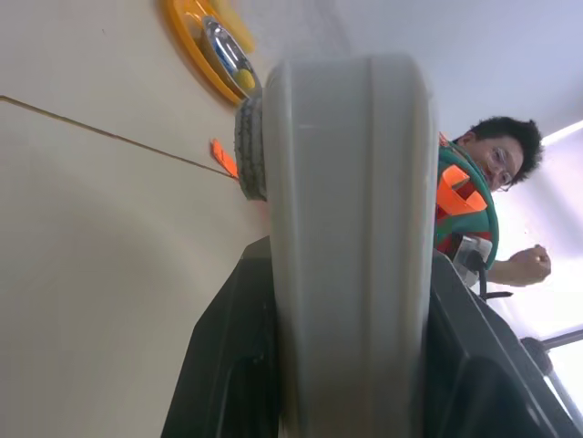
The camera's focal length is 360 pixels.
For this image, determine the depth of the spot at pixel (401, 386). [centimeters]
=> 5.8cm
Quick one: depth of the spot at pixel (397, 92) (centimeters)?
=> 5.5cm
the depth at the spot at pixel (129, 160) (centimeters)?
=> 26.1cm
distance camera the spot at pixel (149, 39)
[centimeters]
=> 36.0cm
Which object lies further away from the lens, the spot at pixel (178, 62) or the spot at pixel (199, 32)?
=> the spot at pixel (199, 32)
